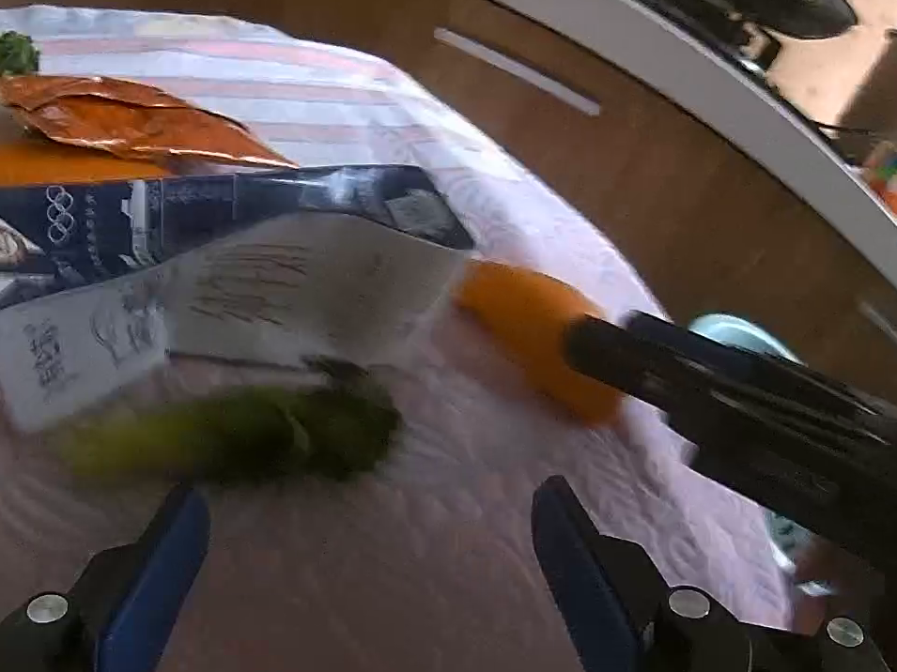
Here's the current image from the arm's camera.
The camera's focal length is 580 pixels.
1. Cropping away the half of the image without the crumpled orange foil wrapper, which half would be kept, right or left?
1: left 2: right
1
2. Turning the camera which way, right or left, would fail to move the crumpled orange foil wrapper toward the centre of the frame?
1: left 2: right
2
